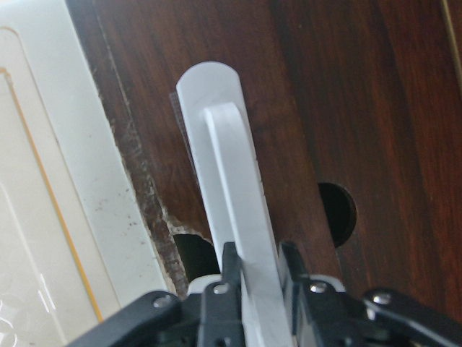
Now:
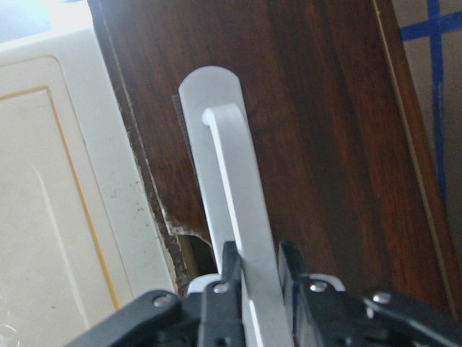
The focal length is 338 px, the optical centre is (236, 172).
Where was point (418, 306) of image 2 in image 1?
on the gripper
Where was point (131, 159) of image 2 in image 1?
[118, 161]
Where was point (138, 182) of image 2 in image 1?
[128, 190]
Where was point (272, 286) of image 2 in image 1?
moved
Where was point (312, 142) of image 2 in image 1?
[348, 133]
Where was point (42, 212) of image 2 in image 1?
[10, 231]
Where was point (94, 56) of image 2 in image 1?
[63, 27]
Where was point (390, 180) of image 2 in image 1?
[446, 178]
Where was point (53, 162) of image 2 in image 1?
[18, 167]
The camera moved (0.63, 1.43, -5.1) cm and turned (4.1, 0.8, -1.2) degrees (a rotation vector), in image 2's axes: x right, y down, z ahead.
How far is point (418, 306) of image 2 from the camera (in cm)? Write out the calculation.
In image 1: it moves with the camera, so can't triangulate
Estimated depth ≈ 9.9 cm
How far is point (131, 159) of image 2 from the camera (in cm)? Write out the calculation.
In image 1: (118, 161)
Lens distortion: small
Without the rotation = (118, 161) rotated by (-4.1, -0.8, 1.2) degrees = (113, 183)
Disparity in y = 183 − 159 = 24 px
Pixels from centre = 183 − 172 = 11 px
Depth = (focal length × move down − pixels from centre × move ahead) / disparity = (338 × 1.43 − 11 × (-5.1)) / 24 = (483.34 − (-56.1)) / 24 = 539.44 / 24 = 22.5 cm
